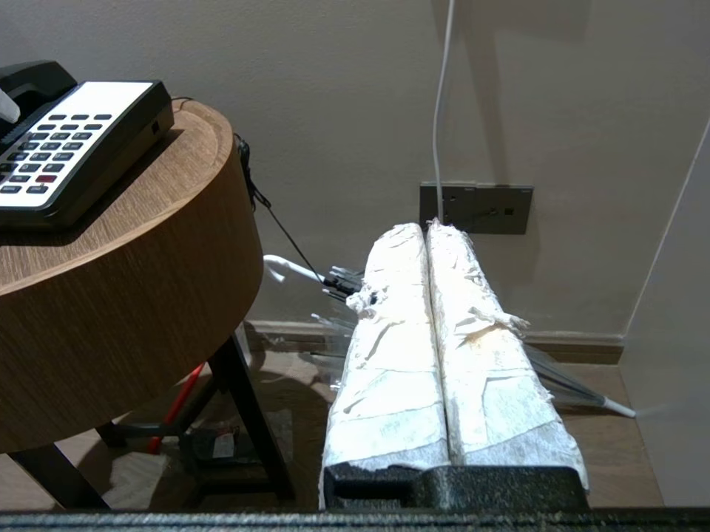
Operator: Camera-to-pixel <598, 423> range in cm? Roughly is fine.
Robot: It's roughly 83 centimetres from the lens.
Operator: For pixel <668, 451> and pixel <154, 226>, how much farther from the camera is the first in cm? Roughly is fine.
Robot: Roughly 33 centimetres farther from the camera.
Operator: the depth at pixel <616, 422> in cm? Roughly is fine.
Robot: 83 centimetres from the camera.
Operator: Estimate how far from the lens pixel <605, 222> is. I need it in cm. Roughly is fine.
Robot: I'd say 76 centimetres.
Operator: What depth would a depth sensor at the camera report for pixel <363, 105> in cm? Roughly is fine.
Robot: Depth: 69 centimetres.
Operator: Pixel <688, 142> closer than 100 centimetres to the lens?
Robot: yes
